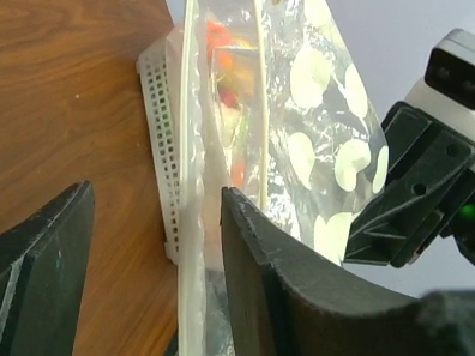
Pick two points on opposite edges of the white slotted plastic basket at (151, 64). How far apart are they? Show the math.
Real size ≈ 27.0 cm
Edge pixels: (150, 46), (174, 261)
Apparent size = √((174 − 150)² + (261 − 46)²) = 216 px
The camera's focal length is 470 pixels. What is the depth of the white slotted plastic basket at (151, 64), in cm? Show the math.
Depth = focal length × real size ÷ apparent size = 470 × 27.0 ÷ 216 = 58.8 cm
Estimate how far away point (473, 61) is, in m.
0.289
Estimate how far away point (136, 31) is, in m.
0.654
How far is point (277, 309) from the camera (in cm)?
6.8
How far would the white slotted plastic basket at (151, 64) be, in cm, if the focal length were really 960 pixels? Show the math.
Depth = focal length × real size ÷ apparent size = 960 × 27.0 ÷ 216 = 120.0 cm
